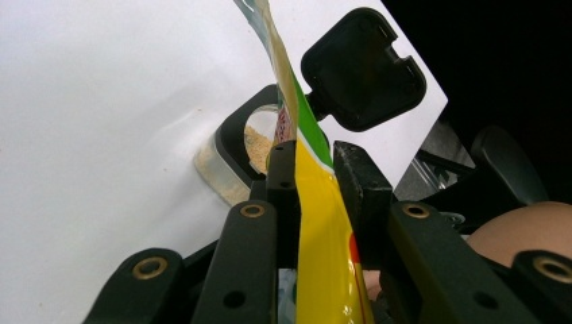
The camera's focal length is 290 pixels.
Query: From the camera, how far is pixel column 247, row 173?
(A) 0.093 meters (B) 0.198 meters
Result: B
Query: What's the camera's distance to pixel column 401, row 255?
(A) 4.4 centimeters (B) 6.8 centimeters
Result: B
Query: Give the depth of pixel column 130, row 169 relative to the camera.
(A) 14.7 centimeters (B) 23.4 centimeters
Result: B
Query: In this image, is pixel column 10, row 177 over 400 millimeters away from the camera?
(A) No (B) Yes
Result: A
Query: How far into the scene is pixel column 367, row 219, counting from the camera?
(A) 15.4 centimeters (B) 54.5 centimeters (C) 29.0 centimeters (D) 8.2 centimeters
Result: D
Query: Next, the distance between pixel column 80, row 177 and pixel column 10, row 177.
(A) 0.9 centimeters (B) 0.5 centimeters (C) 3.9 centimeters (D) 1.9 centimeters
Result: C
